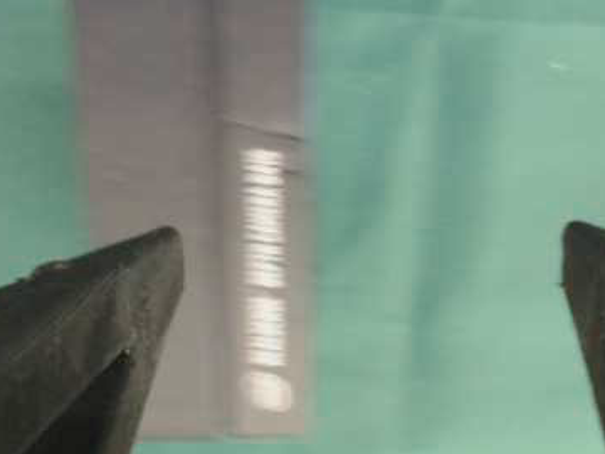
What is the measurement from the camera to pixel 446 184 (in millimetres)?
350

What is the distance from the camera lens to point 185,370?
28.2 cm

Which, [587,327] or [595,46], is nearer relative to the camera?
[587,327]

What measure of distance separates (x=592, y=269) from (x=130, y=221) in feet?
0.467

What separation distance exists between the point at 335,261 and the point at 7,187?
0.108 meters

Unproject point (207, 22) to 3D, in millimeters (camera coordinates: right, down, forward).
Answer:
(-21, -45, 244)

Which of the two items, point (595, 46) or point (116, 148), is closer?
point (116, 148)

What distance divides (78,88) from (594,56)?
0.533ft

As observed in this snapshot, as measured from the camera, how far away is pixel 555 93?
33.6 cm

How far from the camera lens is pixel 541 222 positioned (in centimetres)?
35.4

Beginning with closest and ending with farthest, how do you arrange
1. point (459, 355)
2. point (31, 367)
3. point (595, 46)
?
point (31, 367) → point (595, 46) → point (459, 355)

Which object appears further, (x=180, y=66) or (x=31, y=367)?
(x=180, y=66)

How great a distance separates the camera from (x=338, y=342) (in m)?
0.375

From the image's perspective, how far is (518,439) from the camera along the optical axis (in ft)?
1.272

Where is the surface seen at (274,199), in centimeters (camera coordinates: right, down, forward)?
(-0.7, -0.7, 26.1)

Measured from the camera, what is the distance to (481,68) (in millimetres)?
334

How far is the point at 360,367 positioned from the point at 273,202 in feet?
0.434

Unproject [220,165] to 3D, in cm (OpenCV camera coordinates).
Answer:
(-1.9, -1.4, 25.7)

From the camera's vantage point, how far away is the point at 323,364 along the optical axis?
379mm

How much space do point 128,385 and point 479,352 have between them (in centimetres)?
24.7

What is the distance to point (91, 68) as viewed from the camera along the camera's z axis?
9.82 inches

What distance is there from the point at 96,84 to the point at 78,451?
5.38 inches

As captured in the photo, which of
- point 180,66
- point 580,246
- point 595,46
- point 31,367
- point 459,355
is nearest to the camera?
point 31,367
